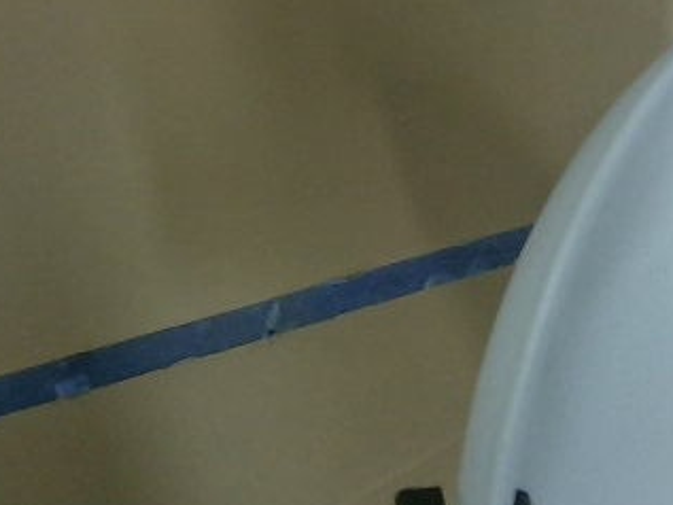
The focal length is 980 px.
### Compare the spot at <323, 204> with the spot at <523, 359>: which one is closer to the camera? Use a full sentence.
In the comparison between the spot at <323, 204> and the spot at <523, 359>, the closer to the camera is the spot at <523, 359>.

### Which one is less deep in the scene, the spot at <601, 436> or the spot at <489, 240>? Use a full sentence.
Out of the spot at <601, 436> and the spot at <489, 240>, closest to the camera is the spot at <601, 436>.

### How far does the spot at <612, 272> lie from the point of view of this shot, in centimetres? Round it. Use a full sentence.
Seen from the camera, the spot at <612, 272> lies at a depth of 17 cm.

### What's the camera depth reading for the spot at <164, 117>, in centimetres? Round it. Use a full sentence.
In camera coordinates, the spot at <164, 117> has a depth of 25 cm.

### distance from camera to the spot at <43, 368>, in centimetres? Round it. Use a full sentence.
The image puts the spot at <43, 368> at a depth of 25 cm.

